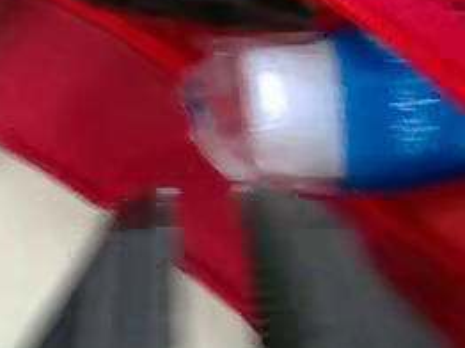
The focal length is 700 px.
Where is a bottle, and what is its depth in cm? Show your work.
Pixel: (327, 110)
Endpoints: (335, 28), (355, 190)
Size in pixels = √((355 − 335)² + (190 − 28)²) = 163 px
Physical size ≈ 2.9 cm
Distance = focal length × physical size ÷ size in pixels = 700 × 2.9 ÷ 163 = 12.5 cm
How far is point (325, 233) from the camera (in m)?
0.08
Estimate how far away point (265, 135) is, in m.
0.12
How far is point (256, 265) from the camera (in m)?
0.08
